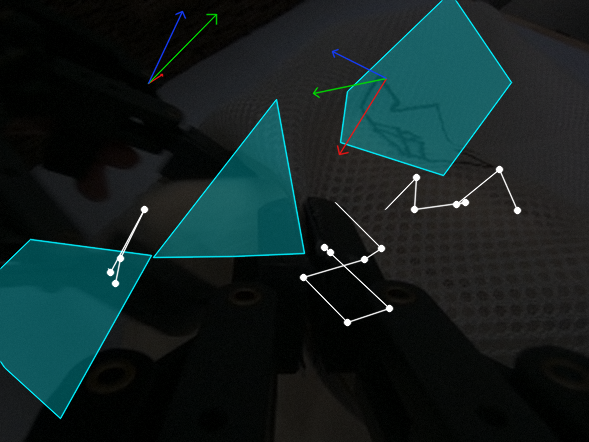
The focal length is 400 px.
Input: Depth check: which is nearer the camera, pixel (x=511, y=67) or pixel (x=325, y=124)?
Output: Weighing pixel (x=511, y=67) against pixel (x=325, y=124) for camera distance, the nearer is pixel (x=325, y=124).
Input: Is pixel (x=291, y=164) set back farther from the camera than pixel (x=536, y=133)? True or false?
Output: false
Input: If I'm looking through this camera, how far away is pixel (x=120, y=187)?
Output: From where the picture was taken, pixel (x=120, y=187) is about 11.2 in away.
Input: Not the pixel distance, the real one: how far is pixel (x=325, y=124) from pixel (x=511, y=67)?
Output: distance from pixel (x=325, y=124) to pixel (x=511, y=67) is roughly 6.6 in
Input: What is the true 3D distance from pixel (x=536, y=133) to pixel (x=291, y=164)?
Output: The real-world distance between pixel (x=536, y=133) and pixel (x=291, y=164) is approximately 8.0 in.
